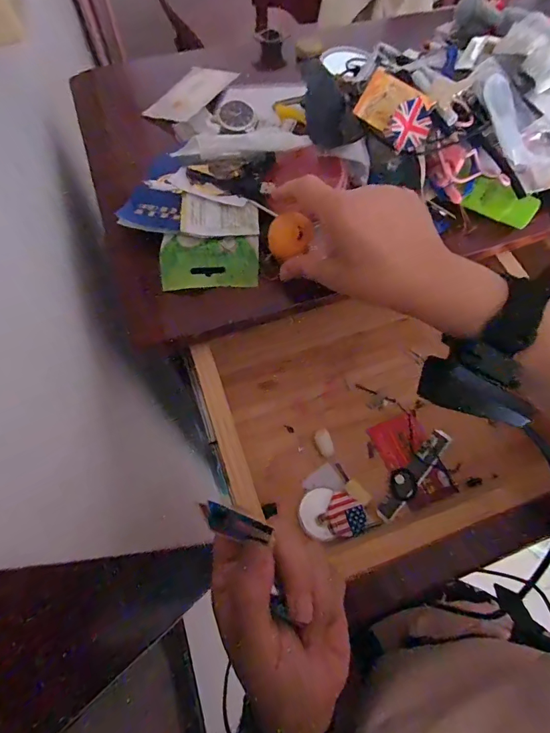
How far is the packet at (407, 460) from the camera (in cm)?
37.9
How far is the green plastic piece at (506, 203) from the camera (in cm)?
34.8
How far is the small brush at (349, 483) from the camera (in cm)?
37.0
